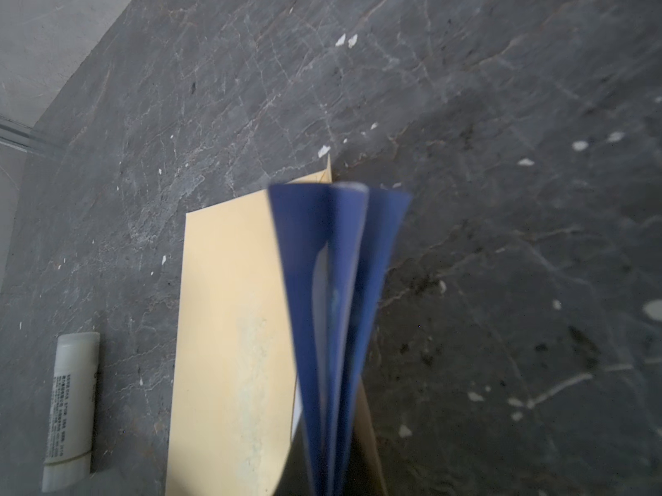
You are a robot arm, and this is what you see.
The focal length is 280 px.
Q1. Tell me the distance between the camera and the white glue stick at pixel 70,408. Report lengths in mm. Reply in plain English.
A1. The picture puts the white glue stick at pixel 70,408 at a depth of 195 millimetres.

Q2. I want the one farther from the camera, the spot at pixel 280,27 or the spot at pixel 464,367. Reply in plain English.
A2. Between the spot at pixel 280,27 and the spot at pixel 464,367, the object deeper in the scene is the spot at pixel 280,27.

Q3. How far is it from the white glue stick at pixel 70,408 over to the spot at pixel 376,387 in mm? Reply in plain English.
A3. The Euclidean distance from the white glue stick at pixel 70,408 to the spot at pixel 376,387 measures 232 millimetres.

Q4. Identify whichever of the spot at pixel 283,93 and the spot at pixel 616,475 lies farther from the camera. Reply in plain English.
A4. Of the pair the spot at pixel 283,93 and the spot at pixel 616,475, the one farther out is the spot at pixel 283,93.

